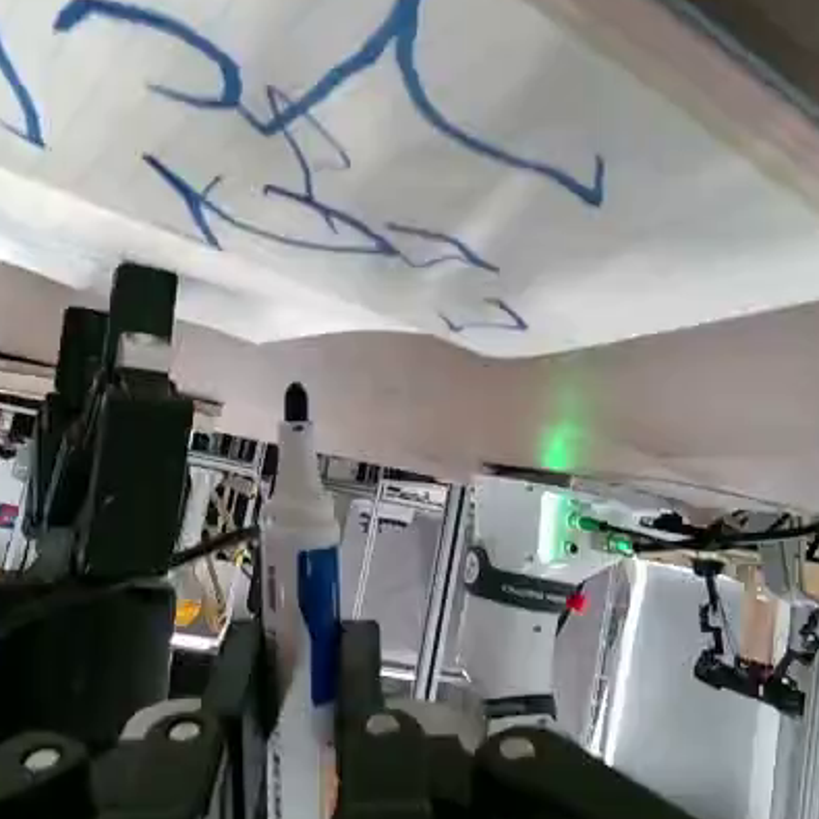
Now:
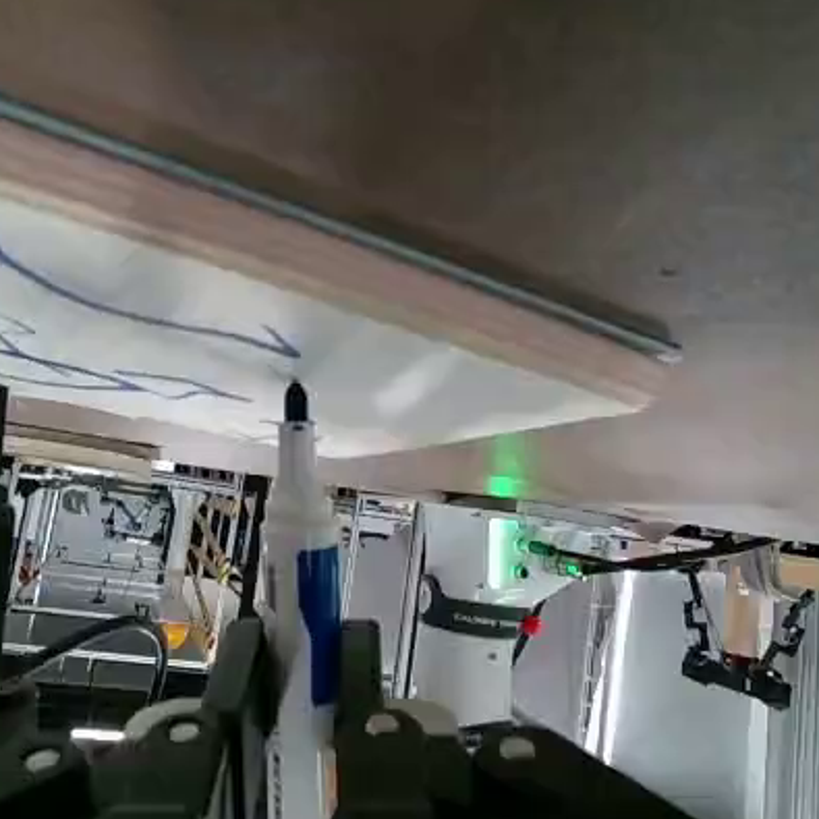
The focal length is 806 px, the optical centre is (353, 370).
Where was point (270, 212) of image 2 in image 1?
[687, 7]
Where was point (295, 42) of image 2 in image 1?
out of view
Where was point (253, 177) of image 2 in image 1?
out of view
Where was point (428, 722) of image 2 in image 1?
on the gripper
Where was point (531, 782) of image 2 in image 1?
on the gripper
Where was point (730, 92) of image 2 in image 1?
out of view
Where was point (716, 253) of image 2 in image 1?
out of view
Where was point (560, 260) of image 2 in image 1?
out of view
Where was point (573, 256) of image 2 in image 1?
out of view
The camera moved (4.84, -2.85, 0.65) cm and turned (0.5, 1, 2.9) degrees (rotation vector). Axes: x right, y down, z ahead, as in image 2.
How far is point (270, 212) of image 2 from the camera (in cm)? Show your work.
Same point in image 1: (687, 7)
Lens distortion: small
With the camera's turn undone = (687, 7) rotated by (-0.5, -1, -2.9) degrees = (651, 2)
Parallax in x = 651 − 270 = 381 px
Pixels from centre = 651 − 353 = 298 px
Depth = (focal length × move right − pixels from centre × move ahead) / parallax = (806 × 4.84 − 298 × 0.65) / 381 = (3901.04 − 193.7) / 381 = 3707.34 / 381 = 9.7 cm
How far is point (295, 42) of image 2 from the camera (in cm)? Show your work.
Same point in image 1: out of view, so can't triangulate
Depth by eye ≈ 6.4 cm
